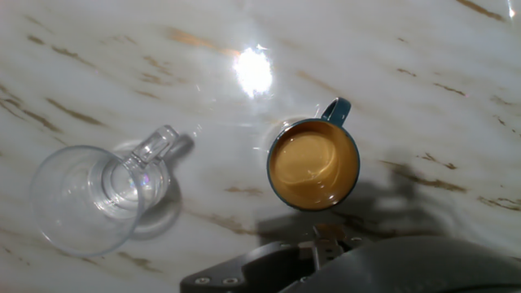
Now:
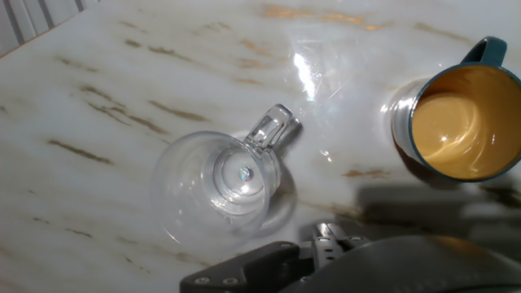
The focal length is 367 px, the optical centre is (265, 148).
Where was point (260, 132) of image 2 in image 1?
[146, 147]
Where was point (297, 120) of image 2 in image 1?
[191, 136]
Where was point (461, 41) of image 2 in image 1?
[330, 91]
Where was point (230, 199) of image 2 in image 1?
[117, 203]
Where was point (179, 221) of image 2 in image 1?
[58, 222]
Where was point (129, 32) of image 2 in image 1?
[34, 29]
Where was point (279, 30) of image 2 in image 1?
[182, 54]
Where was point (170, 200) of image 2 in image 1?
[51, 202]
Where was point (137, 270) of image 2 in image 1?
[17, 261]
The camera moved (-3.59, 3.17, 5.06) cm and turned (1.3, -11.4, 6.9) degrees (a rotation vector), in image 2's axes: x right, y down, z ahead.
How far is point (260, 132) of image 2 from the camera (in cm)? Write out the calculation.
In image 1: (146, 147)
Lens distortion: small
With the camera's turn undone = (146, 147) rotated by (-1.3, 11.4, -6.9) degrees = (224, 165)
Shift in x = 224 − 260 = -36 px
Pixels from centre = 224 − 265 = -41 px
Depth = (focal length × move right − pixels from centre × move ahead) / shift = (367 × (-3.59) − (-41) × 5.06) / (-36) = (-1317.53 − (-207.46)) / (-36) = -1110.07 / (-36) = 30.8 cm
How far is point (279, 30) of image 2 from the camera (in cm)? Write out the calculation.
In image 1: (182, 54)
Lens distortion: small
With the camera's turn undone = (182, 54) rotated by (-1.3, 11.4, -6.9) degrees = (247, 71)
Shift in y = 71 − 30 = 41 px
Pixels from centre = 71 − 148 = -77 px
Depth = (focal length × move down − pixels from centre × move ahead) / shift = (367 × 3.17 − (-77) × 5.06) / 41 = (1163.39 − (-389.62)) / 41 = 1553.01 / 41 = 37.9 cm
